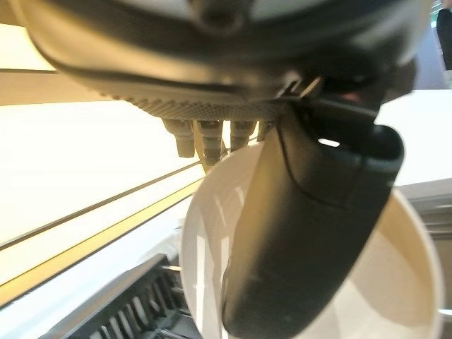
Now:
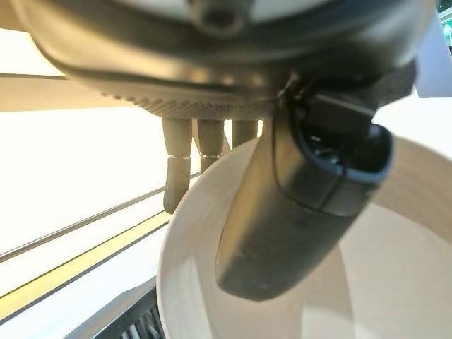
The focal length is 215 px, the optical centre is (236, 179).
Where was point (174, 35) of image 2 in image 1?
on the gripper
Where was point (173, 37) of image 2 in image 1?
on the gripper
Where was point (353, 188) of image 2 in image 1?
on the gripper
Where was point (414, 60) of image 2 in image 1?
on the gripper
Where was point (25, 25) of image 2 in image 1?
on the gripper
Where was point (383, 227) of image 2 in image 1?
hidden
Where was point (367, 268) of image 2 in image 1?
hidden
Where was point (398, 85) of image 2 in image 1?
on the gripper
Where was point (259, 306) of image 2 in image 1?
hidden
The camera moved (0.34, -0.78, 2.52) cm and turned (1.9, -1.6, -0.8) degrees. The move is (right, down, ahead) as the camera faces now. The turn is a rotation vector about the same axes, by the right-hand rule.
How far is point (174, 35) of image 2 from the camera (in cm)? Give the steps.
In image 1: it moves with the camera, so can't triangulate
Depth by eye ≈ 4.9 cm
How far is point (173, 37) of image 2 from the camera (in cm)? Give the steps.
In image 1: it moves with the camera, so can't triangulate
Depth by eye ≈ 4.9 cm
